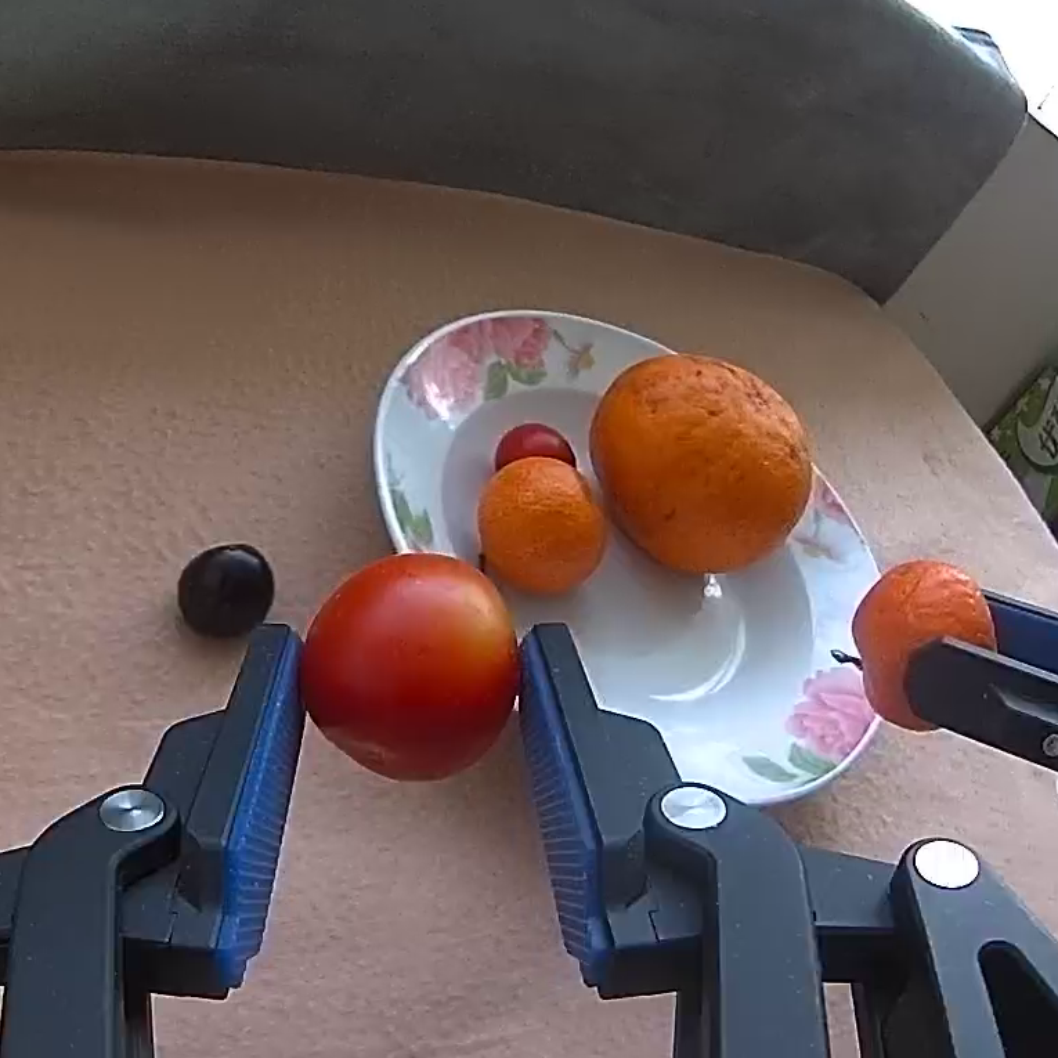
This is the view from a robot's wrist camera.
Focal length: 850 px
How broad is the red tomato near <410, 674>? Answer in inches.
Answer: Maybe 1.2 inches.
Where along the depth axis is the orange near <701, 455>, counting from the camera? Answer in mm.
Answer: Roughly 228 millimeters.
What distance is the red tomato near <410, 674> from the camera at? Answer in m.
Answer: The depth is 0.106 meters.
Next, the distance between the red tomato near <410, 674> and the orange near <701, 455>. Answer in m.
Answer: Looks like 0.148 meters.
